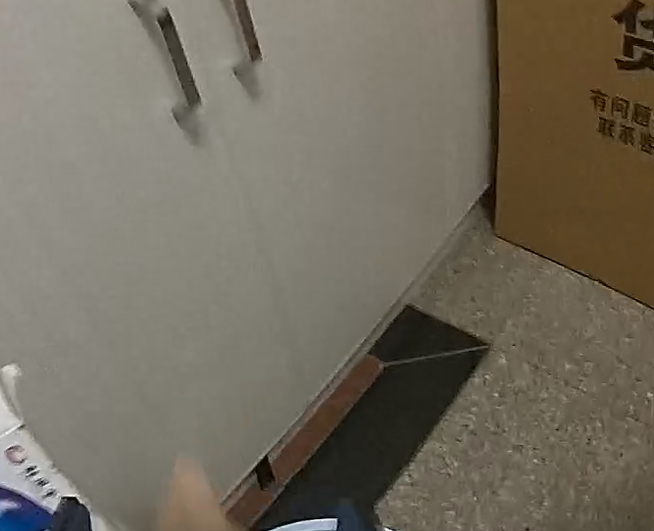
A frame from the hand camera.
From the viewpoint of this photo, the spot at pixel (x=650, y=407) is 0.772 meters away.
Measured in 3D, the distance from the spot at pixel (x=303, y=235) to the spot at pixel (x=23, y=319) is 0.312 meters.
From the lens, the spot at pixel (x=576, y=376) is about 0.825 meters away.
The vector from the spot at pixel (x=20, y=101) to the spot at pixel (x=576, y=376) has a length of 0.787 meters.
Taking depth into account, the spot at pixel (x=650, y=407) and the spot at pixel (x=414, y=412) are 0.357 meters apart.
The depth of the spot at pixel (x=23, y=319) is 0.370 meters.
